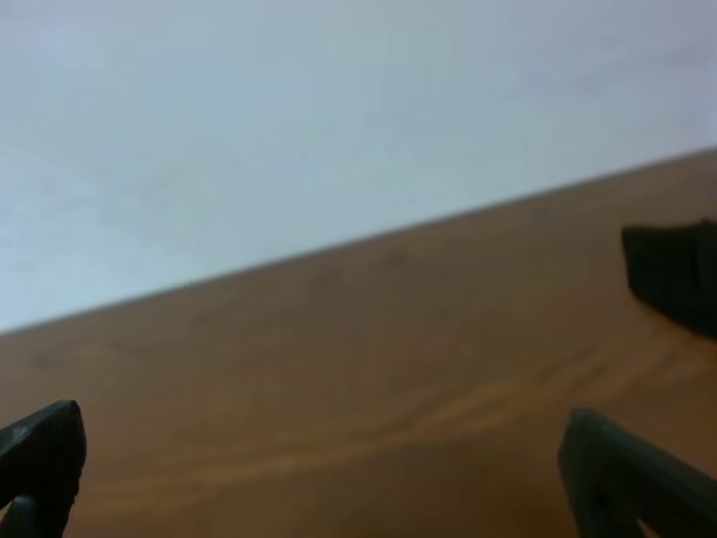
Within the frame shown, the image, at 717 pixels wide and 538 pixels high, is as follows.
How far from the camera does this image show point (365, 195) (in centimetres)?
60.9

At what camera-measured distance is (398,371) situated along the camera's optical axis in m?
0.393

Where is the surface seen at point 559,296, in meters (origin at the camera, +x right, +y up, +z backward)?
(0.175, -0.024, -0.439)

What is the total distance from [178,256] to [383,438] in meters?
0.393

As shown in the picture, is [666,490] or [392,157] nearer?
[666,490]

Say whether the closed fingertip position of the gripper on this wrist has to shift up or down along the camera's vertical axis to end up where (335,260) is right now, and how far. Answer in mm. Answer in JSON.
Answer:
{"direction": "up", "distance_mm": 45}

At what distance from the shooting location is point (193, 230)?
0.598 metres

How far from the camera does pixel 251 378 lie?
0.422 metres

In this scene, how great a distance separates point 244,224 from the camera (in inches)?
23.74

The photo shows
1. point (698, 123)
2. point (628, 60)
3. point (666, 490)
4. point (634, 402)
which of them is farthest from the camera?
point (698, 123)

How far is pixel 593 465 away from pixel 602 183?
0.618m

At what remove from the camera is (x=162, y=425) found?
1.283 feet

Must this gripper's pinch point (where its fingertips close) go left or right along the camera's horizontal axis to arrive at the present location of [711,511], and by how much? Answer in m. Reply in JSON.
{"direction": "right", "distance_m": 0.052}

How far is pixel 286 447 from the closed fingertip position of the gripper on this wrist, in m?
0.271

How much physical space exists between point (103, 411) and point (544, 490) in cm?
36.3

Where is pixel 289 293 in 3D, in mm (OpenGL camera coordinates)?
(-79, -28, -545)

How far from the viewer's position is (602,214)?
21.93 inches

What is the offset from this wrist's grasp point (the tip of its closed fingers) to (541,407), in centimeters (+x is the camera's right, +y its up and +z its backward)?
(12.9, -5.8, -23.9)

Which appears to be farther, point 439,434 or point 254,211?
point 254,211

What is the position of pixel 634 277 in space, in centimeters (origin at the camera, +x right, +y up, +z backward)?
(23.8, -0.7, -43.6)

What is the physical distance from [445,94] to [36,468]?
0.569 m

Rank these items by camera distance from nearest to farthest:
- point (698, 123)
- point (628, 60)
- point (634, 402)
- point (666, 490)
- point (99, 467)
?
point (666, 490), point (634, 402), point (99, 467), point (628, 60), point (698, 123)

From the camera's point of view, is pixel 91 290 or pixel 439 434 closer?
pixel 439 434

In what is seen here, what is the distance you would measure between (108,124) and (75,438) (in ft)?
1.742

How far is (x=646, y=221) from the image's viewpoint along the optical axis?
523 millimetres

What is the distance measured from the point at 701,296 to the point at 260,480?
35.4 cm

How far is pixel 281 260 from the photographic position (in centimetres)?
62.8
